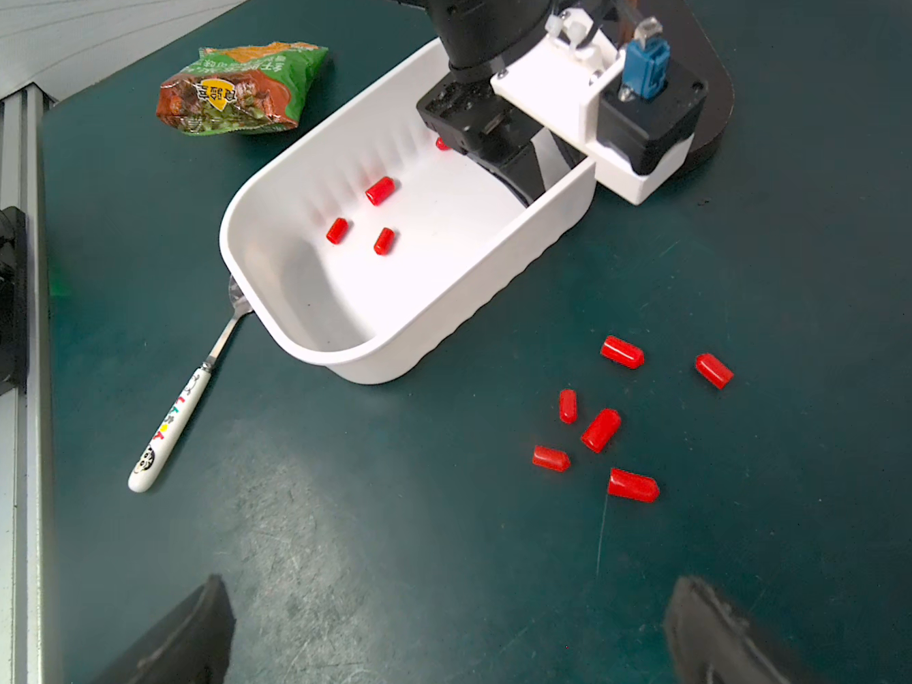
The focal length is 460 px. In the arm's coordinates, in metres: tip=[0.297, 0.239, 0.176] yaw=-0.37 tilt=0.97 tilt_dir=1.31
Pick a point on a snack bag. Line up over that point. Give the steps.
Snack bag: pixel (245, 86)
Going straight down, the gripper lands at: (493, 619)
Error right in the picture ≈ -0.182 m
Error up in the picture ≈ 0.358 m
Picture right, in the arm's axes = (cos(yaw), sin(yaw)) = (cos(-0.37), sin(-0.37)) = (0.932, -0.362)
Picture up, in the arm's axes = (-sin(yaw), cos(yaw)) = (0.362, 0.932)
Move = error right × picture right + error up × picture up = -0.182 × (0.932, -0.362) + 0.358 × (0.362, 0.932) = (-0.040, 0.400) m
Target = tip + move = (0.297, 0.239) + (-0.040, 0.400) = (0.257, 0.639) m
Length of the move = √((-0.040)² + 0.400²) = 0.402 m
Lined up before the move (within 0.02 m)? 0.402 ≥ 0.02, so no
